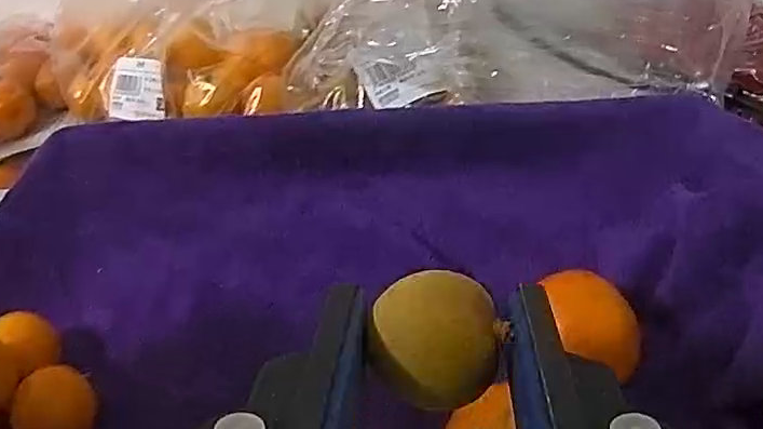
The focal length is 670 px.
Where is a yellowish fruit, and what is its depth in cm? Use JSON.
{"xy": [433, 324], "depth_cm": 10.7}
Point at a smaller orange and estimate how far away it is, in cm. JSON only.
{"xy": [55, 407], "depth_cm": 19.1}
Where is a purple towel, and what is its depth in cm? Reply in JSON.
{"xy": [181, 251], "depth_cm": 28.1}
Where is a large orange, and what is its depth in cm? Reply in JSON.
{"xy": [595, 319], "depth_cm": 19.0}
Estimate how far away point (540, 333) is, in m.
0.100
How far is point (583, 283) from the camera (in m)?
0.198
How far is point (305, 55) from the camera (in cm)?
34.4
